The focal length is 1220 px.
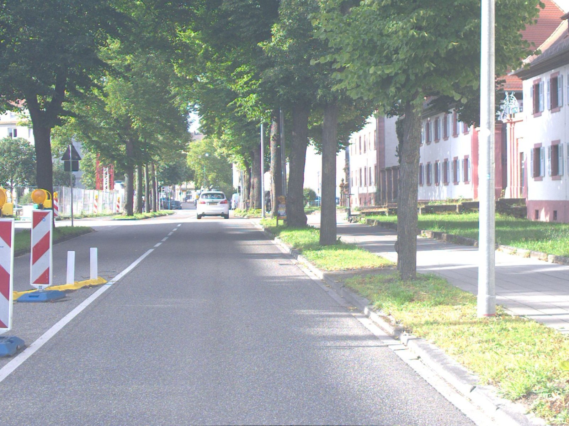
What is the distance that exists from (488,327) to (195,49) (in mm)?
33862

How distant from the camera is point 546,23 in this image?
53.0ft

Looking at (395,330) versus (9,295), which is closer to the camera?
(9,295)

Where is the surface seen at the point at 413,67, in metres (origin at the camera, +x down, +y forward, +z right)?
(-2.01, 16.86, 1.78)

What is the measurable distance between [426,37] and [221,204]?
2005 inches

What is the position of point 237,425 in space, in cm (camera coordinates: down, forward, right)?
(138, 796, -31)

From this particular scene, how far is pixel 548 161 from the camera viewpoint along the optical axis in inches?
2258

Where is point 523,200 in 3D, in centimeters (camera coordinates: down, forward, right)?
(-61, 5893, 1156)

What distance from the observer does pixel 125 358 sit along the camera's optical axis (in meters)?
11.1

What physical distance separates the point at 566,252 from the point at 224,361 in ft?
41.9

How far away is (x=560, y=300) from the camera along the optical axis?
14790 mm

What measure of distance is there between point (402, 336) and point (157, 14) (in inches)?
1358

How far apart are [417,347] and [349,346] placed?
666 mm

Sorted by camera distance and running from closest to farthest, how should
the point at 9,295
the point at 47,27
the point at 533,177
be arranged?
the point at 9,295
the point at 47,27
the point at 533,177

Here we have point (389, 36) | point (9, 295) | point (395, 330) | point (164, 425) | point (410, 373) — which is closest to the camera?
point (164, 425)

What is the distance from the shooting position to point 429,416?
8309 millimetres

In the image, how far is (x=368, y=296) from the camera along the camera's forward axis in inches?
644

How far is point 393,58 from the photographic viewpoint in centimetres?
1764

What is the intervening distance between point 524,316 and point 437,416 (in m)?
5.30

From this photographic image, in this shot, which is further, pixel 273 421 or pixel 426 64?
pixel 426 64

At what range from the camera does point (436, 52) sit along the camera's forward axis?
16341mm

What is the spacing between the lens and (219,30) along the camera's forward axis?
47063mm

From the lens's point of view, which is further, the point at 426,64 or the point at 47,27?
the point at 47,27
